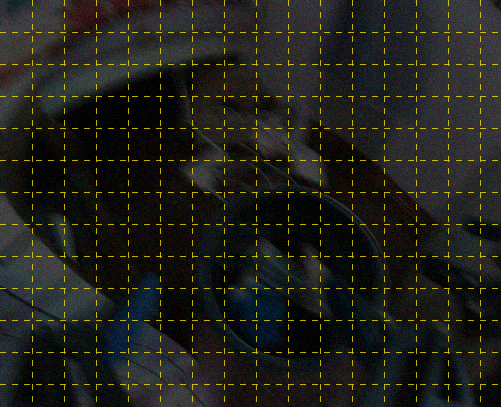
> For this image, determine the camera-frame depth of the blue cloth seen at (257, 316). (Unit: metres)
The blue cloth seen at (257, 316) sits 0.329 m from the camera.
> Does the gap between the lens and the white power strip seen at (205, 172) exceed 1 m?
No.
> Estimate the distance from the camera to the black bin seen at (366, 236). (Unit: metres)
The black bin seen at (366, 236) sits 0.273 m from the camera.
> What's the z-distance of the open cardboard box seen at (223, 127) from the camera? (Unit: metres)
The open cardboard box seen at (223, 127) sits 0.670 m from the camera.
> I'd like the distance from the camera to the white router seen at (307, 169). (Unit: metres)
The range from the camera to the white router seen at (307, 169) is 0.646 m.
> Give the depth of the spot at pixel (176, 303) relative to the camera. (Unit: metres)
Along the camera's viewing axis, the spot at pixel (176, 303) is 0.411 m out.
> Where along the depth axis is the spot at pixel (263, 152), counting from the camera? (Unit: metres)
Measured from the camera, the spot at pixel (263, 152) is 0.700 m away.
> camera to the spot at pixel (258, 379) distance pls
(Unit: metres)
The spot at pixel (258, 379) appears at a camera distance of 0.332 m.
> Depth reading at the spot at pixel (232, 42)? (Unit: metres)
In this image, the depth of the spot at pixel (232, 42) is roughly 0.663 m.
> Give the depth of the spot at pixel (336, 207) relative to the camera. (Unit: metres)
From the viewpoint of this photo, the spot at pixel (336, 207) is 0.300 m away.
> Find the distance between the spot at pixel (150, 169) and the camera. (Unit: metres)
From the look of it, the spot at pixel (150, 169) is 0.633 m from the camera.
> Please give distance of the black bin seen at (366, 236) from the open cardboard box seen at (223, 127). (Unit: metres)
Measured point to point, the black bin seen at (366, 236) and the open cardboard box seen at (223, 127) are 0.550 m apart.
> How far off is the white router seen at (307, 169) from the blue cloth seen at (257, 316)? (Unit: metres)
The 3D distance between the blue cloth seen at (257, 316) and the white router seen at (307, 169) comes to 0.456 m.
